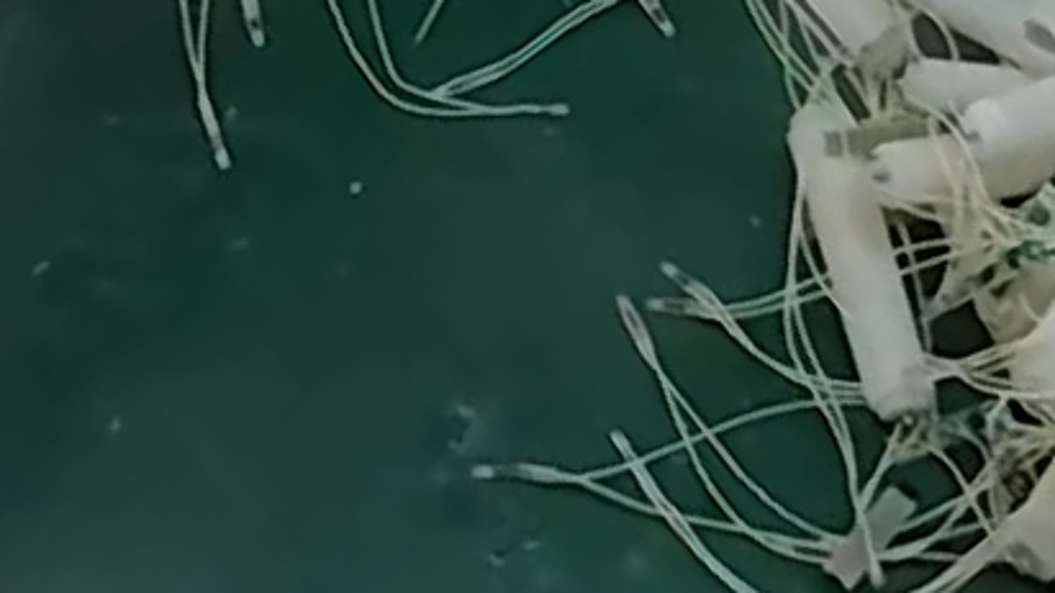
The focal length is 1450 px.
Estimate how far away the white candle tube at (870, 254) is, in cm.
38.9
